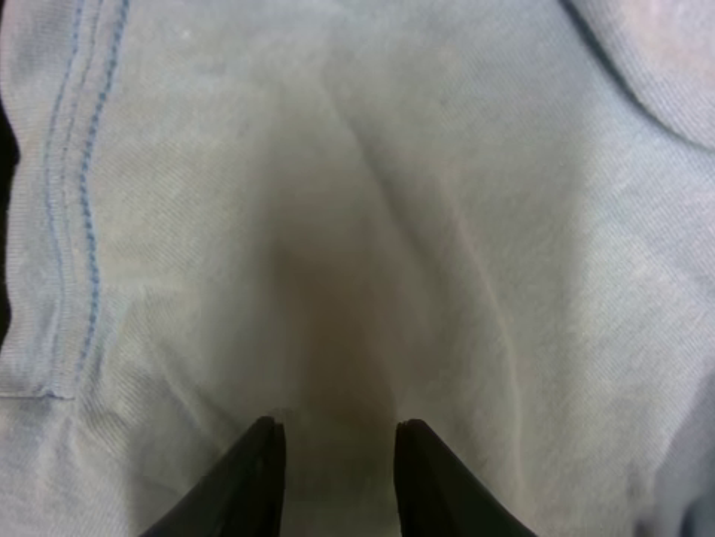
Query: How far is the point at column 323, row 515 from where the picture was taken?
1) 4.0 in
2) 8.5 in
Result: 1
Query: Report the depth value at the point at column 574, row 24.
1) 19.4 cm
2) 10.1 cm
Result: 2
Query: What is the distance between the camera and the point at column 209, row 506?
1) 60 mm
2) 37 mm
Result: 1
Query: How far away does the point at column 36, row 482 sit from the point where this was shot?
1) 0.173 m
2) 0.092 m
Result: 2
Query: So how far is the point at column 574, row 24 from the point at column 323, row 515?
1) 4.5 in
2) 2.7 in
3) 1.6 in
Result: 1
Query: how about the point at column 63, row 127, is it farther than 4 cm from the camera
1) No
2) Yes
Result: 2
